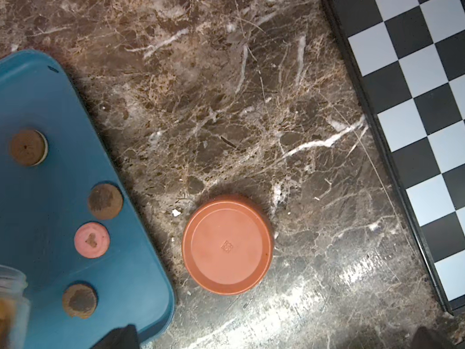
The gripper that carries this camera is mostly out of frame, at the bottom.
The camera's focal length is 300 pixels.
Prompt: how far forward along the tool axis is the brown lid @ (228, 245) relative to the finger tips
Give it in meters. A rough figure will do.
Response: ~0.15 m

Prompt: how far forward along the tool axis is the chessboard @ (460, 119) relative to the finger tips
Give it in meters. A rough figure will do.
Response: ~0.18 m

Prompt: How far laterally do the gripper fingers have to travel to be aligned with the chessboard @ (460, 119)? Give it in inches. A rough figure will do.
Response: right by 6 in

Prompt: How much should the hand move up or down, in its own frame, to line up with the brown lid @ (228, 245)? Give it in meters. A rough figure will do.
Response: down by 0.08 m

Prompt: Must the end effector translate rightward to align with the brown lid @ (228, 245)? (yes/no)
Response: no

